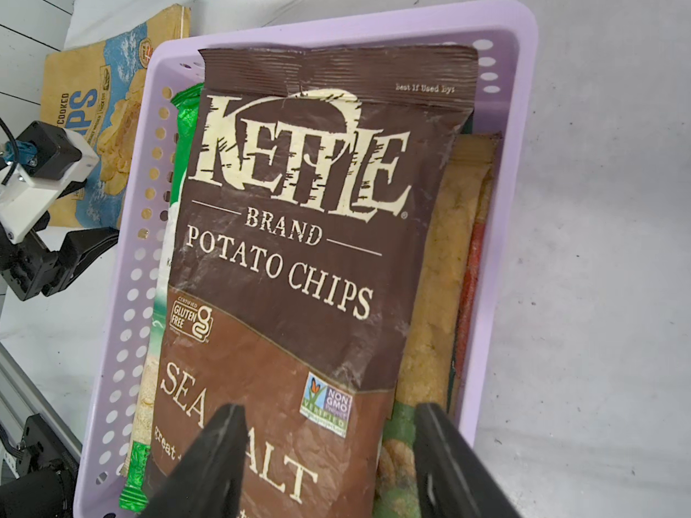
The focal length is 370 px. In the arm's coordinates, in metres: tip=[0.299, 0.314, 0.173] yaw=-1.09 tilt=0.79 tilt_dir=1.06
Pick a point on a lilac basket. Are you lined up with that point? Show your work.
Lilac basket: at (506, 33)
Where the gripper would land if it went straight down: (436, 352)
Error right in the image ≈ 0.045 m
Error up in the image ≈ 0.134 m
Image right, in the arm's axes = (cos(yaw), sin(yaw)) = (cos(-1.09), sin(-1.09)) = (0.462, -0.887)
Image up, in the arm's axes = (-sin(yaw), cos(yaw)) = (0.887, 0.462)
Move = error right × image right + error up × image up = 0.045 × (0.462, -0.887) + 0.134 × (0.887, 0.462) = (0.140, 0.022) m
New position = tip + move = (0.299, 0.314) + (0.140, 0.022) = (0.439, 0.336) m
Distance to move = √(0.140² + 0.022²) = 0.142 m
Lined up (within 0.02 m)? 0.142 ≥ 0.02, so no
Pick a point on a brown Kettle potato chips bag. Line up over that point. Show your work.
Brown Kettle potato chips bag: at (300, 238)
Where the gripper would land if it went straight down: (436, 352)
Error right in the image ≈ -0.056 m
Error up in the image ≈ 0.054 m
Image right, in the arm's axes = (cos(yaw), sin(yaw)) = (cos(-1.09), sin(-1.09)) = (0.462, -0.887)
Image up, in the arm's axes = (-sin(yaw), cos(yaw)) = (0.887, 0.462)
Move = error right × image right + error up × image up = -0.056 × (0.462, -0.887) + 0.054 × (0.887, 0.462) = (0.022, 0.075) m
New position = tip + move = (0.299, 0.314) + (0.022, 0.075) = (0.321, 0.389) m
Distance to move = √(0.022² + 0.075²) = 0.078 m
Lined up to begin with (within 0.02 m)? 0.078 ≥ 0.02, so no
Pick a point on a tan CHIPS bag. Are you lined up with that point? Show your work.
Tan CHIPS bag: at (100, 111)
Where the gripper would land if it went straight down: (436, 352)
Error right in the image ≈ -0.375 m
Error up in the image ≈ 0.211 m
Image right, in the arm's axes = (cos(yaw), sin(yaw)) = (cos(-1.09), sin(-1.09)) = (0.462, -0.887)
Image up, in the arm's axes = (-sin(yaw), cos(yaw)) = (0.887, 0.462)
Move = error right × image right + error up × image up = -0.375 × (0.462, -0.887) + 0.211 × (0.887, 0.462) = (0.014, 0.430) m
New position = tip + move = (0.299, 0.314) + (0.014, 0.430) = (0.313, 0.744) m
Distance to move = √(0.014² + 0.430²) = 0.430 m
Lined up (within 0.02 m)? 0.430 ≥ 0.02, so no
